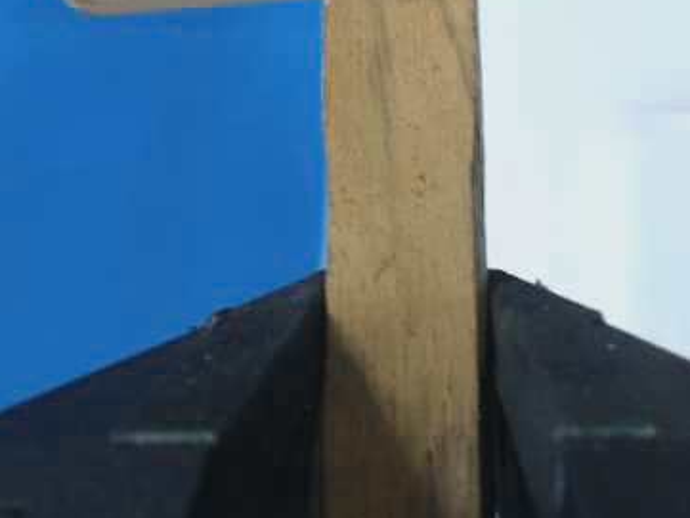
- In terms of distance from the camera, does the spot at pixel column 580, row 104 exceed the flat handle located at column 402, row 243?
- yes
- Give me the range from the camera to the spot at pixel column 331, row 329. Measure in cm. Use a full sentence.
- The z-distance from the camera to the spot at pixel column 331, row 329 is 13.5 centimeters.
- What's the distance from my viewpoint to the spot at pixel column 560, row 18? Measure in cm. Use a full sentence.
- The spot at pixel column 560, row 18 sits 37.7 centimeters from the camera.
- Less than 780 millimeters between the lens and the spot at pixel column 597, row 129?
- yes
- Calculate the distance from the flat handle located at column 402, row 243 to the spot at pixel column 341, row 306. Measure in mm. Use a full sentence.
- The segment joining the flat handle located at column 402, row 243 and the spot at pixel column 341, row 306 has a length of 10 millimeters.
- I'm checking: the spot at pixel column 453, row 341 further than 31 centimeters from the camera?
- no
